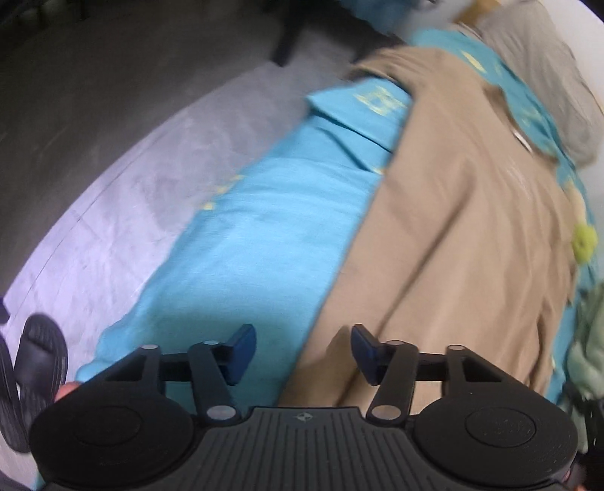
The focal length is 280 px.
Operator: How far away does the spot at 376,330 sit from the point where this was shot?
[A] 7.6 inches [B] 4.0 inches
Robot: A
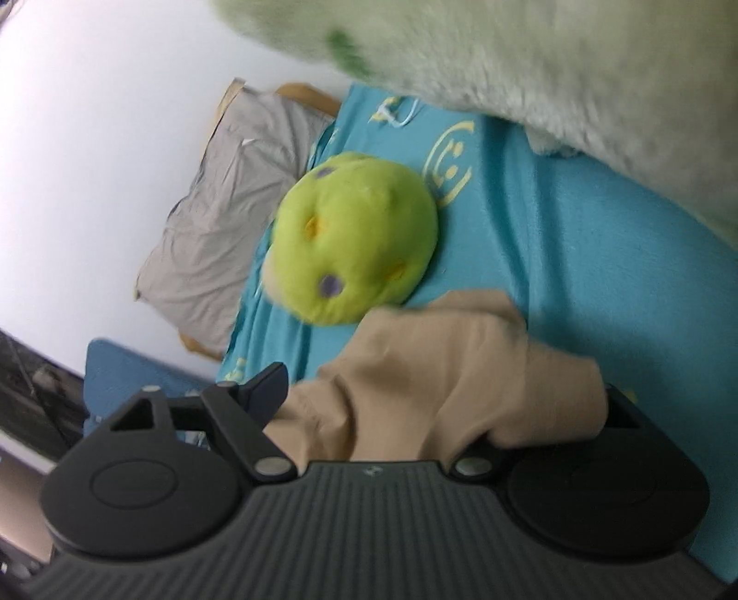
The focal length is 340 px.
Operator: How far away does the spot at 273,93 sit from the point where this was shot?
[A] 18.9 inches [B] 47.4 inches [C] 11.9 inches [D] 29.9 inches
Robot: D
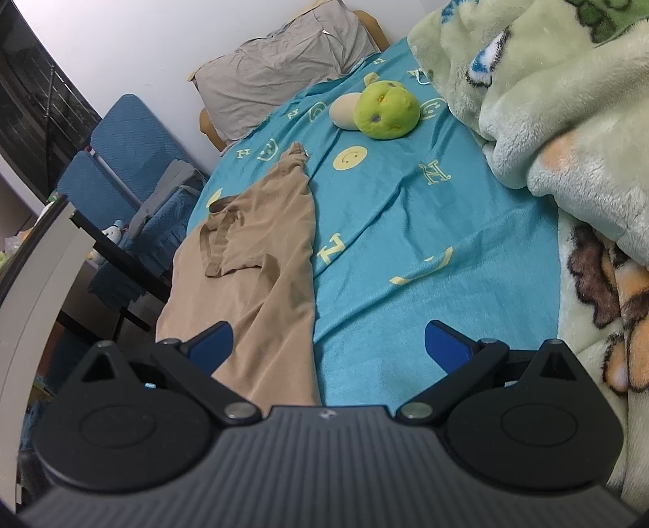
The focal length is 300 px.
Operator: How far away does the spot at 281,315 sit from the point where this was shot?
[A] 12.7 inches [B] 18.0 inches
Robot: A
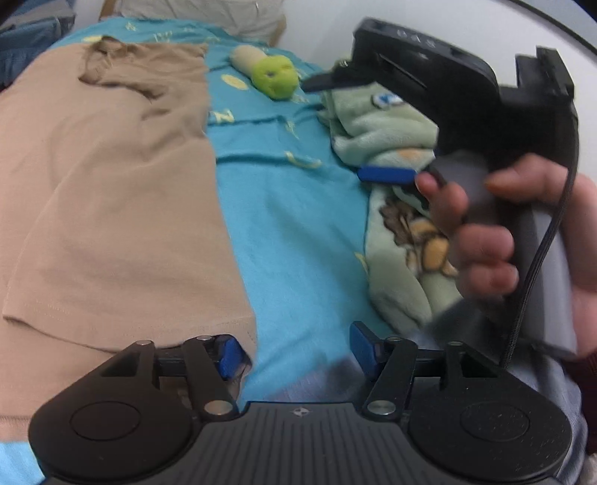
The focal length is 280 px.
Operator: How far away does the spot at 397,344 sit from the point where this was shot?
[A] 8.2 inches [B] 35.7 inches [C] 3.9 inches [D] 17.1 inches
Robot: C
